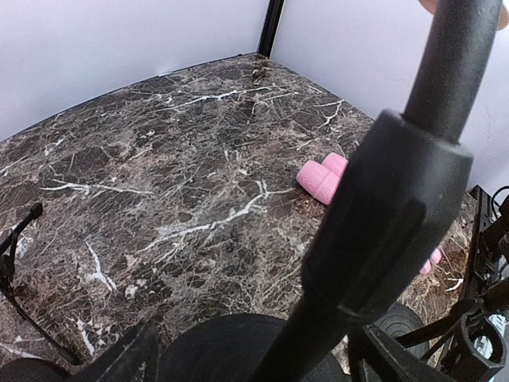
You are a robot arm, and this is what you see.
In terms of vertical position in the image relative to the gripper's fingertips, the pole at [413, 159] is further up.
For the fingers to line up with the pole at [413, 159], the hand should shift 0.03 meters to the right.
